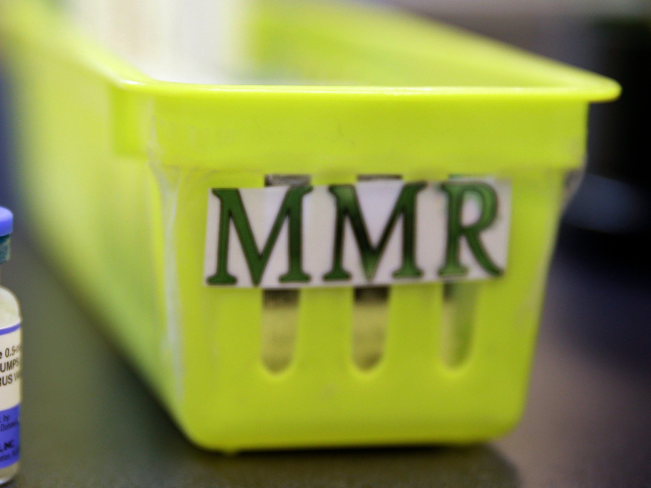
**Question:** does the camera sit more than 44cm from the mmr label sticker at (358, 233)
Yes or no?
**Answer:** No.

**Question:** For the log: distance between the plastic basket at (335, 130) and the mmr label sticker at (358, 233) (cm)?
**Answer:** 1.8cm.

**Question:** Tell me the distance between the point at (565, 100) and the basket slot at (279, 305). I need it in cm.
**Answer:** 5.7cm.

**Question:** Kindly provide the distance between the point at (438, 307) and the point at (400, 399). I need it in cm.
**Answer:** 1.7cm.

